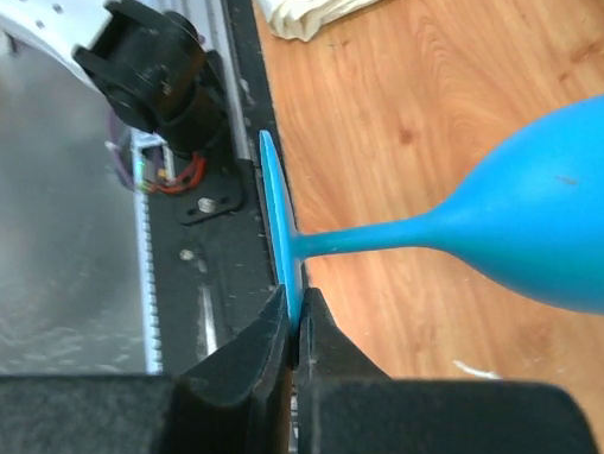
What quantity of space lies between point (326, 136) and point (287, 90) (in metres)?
0.07

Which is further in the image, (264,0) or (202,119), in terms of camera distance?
(264,0)

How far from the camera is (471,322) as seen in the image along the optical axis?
345 millimetres

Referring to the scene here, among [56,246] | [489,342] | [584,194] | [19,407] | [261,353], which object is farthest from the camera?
[56,246]

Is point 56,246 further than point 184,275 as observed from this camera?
Yes

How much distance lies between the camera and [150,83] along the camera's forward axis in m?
0.35

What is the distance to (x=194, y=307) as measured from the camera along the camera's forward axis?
1.379ft

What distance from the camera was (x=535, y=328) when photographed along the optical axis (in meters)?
0.33

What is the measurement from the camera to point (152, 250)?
456mm

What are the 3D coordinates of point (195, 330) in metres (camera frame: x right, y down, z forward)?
(-0.095, 0.092, 0.412)

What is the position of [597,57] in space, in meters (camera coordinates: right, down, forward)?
(0.253, -0.145, 0.386)

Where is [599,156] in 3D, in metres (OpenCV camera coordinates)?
(0.086, -0.021, 0.130)

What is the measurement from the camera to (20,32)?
0.37m

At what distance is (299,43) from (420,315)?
312 millimetres

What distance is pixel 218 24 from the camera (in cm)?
54.2

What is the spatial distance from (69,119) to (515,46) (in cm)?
49.6

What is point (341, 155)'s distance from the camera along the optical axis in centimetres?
43.1

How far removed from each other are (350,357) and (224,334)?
332mm

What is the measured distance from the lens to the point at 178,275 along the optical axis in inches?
17.20

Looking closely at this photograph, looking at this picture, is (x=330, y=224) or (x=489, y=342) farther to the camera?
(x=330, y=224)

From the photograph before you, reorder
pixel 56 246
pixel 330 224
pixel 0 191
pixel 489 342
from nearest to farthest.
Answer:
pixel 489 342 → pixel 330 224 → pixel 56 246 → pixel 0 191

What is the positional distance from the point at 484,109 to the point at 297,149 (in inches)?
6.86

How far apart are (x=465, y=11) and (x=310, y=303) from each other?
0.42 m
